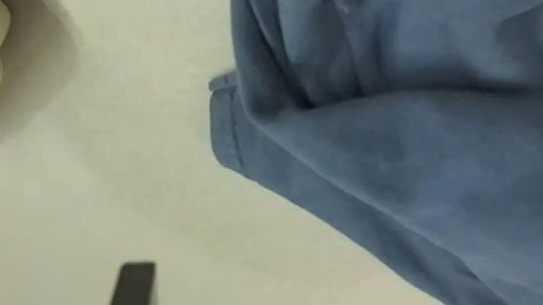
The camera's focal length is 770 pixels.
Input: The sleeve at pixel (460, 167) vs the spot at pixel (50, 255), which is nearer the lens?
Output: sleeve at pixel (460, 167)
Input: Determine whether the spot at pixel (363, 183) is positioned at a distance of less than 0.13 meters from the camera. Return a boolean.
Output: false
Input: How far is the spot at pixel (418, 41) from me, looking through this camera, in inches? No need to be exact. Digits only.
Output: 10
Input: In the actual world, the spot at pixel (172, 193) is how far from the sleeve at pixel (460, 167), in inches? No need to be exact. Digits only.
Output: 10
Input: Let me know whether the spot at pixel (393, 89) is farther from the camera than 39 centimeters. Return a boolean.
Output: false
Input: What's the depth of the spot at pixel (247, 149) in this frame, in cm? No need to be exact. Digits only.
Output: 39
